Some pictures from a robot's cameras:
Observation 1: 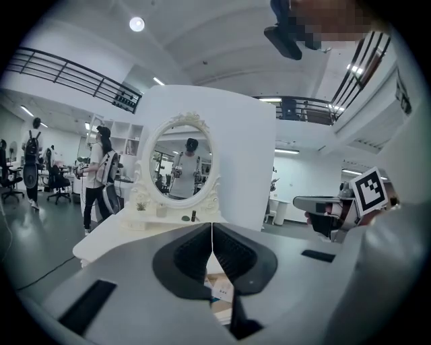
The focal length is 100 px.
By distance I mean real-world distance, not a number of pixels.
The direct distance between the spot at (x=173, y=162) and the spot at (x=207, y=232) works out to 0.70 metres.
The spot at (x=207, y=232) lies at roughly 0.10 metres from the camera.
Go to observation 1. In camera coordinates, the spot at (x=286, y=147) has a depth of 3.25 metres.
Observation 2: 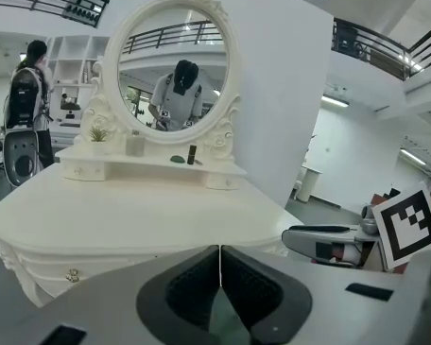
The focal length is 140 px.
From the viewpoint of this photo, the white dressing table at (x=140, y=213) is 0.35 metres away.
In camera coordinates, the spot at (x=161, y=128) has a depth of 0.57 metres.
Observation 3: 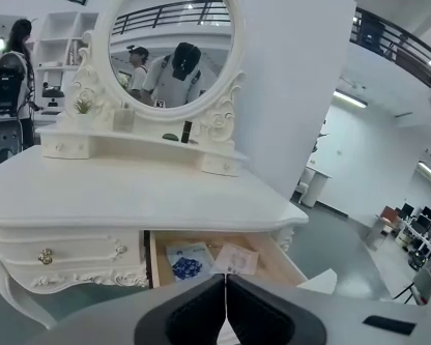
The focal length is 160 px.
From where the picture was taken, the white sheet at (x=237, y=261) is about 0.37 metres away.
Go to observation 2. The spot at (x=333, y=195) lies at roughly 3.04 metres from the camera.
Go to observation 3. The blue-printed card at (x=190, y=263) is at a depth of 0.33 metres.
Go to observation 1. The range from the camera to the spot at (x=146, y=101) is 2.15 metres.
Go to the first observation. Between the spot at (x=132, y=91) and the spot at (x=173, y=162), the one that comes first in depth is the spot at (x=173, y=162).
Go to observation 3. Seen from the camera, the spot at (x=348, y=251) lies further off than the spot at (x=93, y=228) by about 1.48 metres.
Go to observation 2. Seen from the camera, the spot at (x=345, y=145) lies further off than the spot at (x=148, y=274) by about 2.73 metres.
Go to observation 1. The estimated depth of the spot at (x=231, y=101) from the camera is 1.17 metres.
